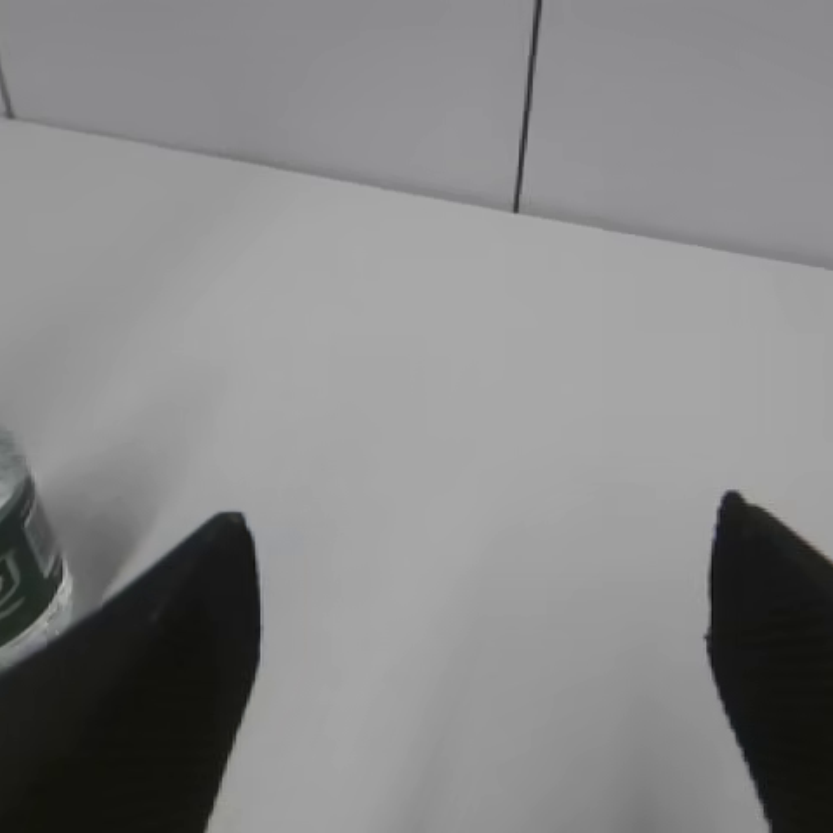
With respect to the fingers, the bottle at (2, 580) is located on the left.
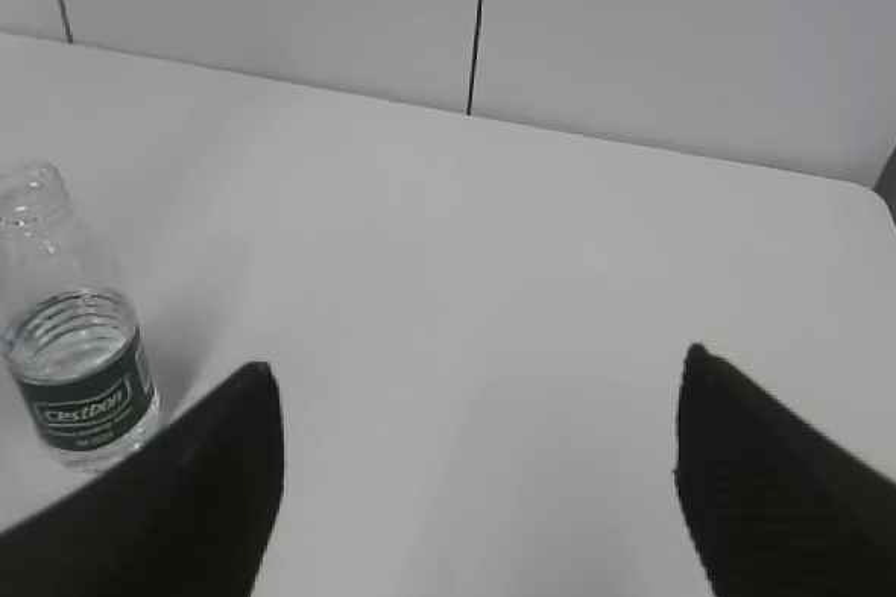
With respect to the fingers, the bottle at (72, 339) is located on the left.
